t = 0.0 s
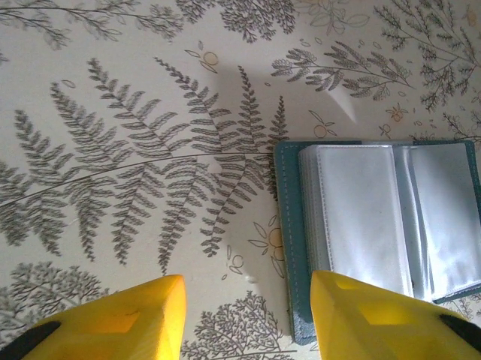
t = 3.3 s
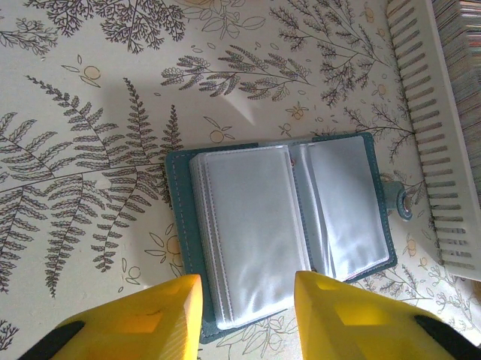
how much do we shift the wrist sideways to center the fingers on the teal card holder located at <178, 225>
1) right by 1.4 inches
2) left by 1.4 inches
2

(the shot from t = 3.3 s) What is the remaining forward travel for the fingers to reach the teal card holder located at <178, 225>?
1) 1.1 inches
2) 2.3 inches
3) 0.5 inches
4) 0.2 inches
2

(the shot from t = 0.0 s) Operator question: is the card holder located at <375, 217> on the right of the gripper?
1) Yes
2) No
1

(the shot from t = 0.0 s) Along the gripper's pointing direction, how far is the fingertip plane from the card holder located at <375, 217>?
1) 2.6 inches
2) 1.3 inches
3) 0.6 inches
1

